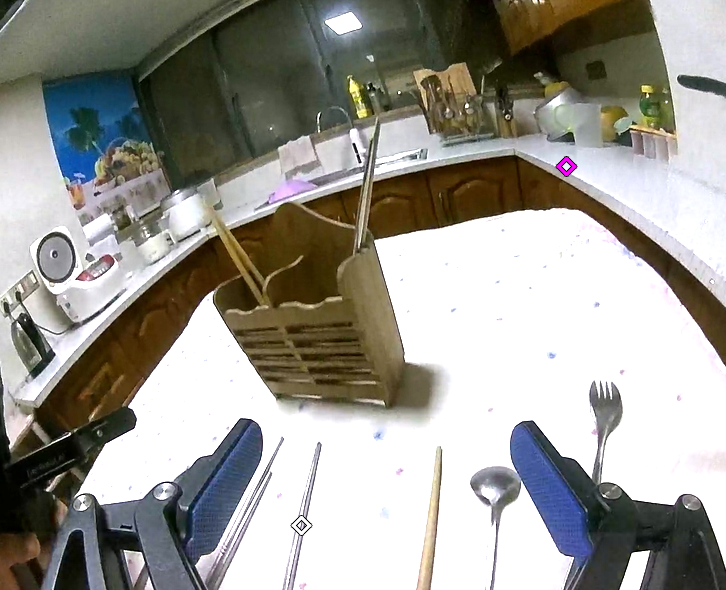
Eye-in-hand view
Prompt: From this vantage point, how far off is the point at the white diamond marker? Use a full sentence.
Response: The camera's distance to the point at the white diamond marker comes out to 20.2 cm.

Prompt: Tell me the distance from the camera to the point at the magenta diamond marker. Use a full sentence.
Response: The camera is separated from the point at the magenta diamond marker by 65.8 cm.

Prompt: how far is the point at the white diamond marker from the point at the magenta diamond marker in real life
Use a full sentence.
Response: A straight line from the point at the magenta diamond marker to the point at the white diamond marker would be 86.5 cm long.

